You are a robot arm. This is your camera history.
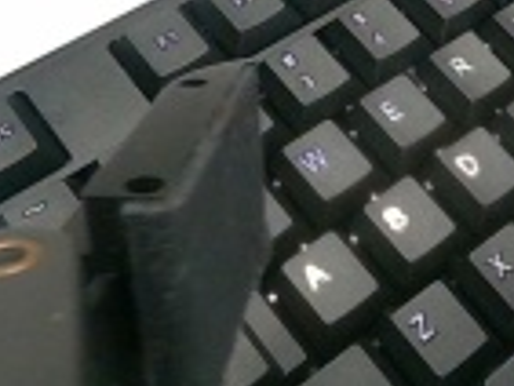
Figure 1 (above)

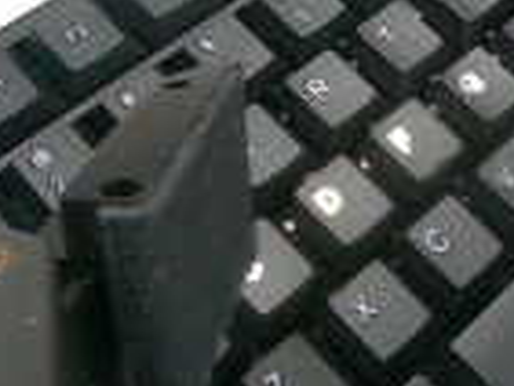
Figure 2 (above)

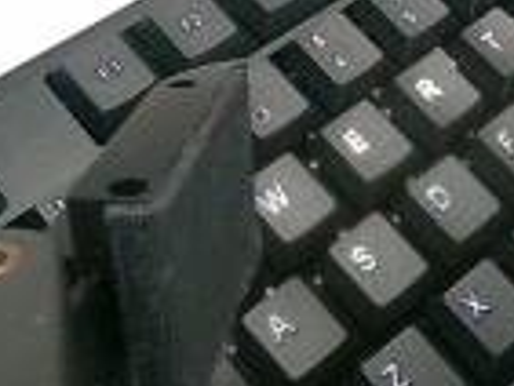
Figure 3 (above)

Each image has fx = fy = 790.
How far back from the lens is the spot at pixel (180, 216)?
about 8.5 cm
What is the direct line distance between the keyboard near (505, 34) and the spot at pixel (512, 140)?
about 2.5 cm
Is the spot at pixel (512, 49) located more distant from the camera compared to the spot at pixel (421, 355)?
yes
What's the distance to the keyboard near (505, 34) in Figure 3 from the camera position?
about 15.8 cm
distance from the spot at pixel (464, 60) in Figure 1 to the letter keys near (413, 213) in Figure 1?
about 3.8 cm
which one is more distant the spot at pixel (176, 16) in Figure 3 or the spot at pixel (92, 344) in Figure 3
the spot at pixel (176, 16) in Figure 3
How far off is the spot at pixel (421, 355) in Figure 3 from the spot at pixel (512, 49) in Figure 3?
about 6.7 cm
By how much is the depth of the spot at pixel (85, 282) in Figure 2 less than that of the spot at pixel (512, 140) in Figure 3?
6.4 cm
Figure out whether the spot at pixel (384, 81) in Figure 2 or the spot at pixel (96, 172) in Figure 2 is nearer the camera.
the spot at pixel (96, 172) in Figure 2
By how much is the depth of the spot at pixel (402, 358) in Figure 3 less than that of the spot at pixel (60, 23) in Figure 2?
3.2 cm
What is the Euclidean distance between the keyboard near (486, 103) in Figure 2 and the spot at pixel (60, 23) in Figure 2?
about 8.4 cm
